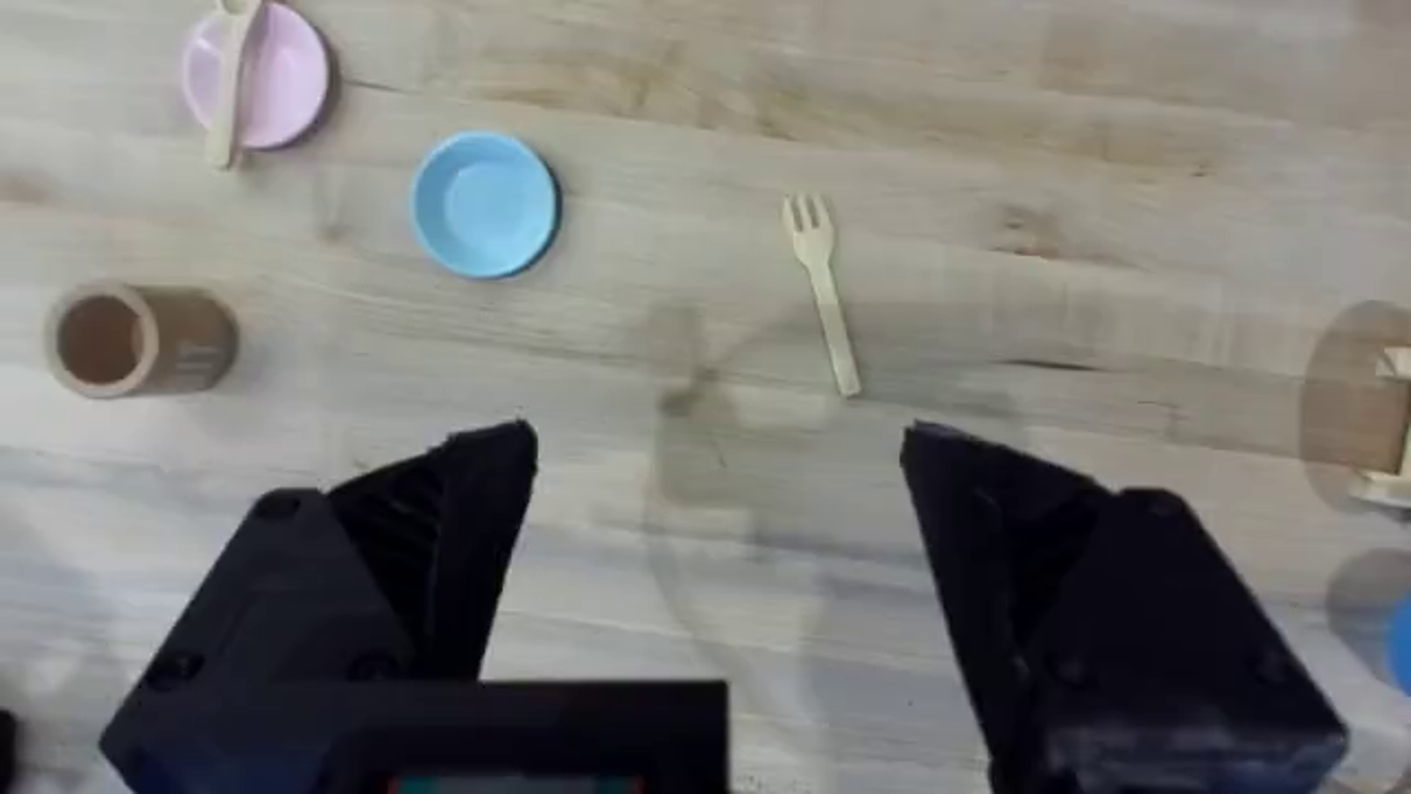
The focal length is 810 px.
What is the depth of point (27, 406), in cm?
45.3
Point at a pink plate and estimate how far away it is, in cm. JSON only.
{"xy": [287, 69], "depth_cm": 44.1}
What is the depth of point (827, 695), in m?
0.459
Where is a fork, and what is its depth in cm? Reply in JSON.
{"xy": [810, 232], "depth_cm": 44.5}
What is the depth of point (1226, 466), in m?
0.453
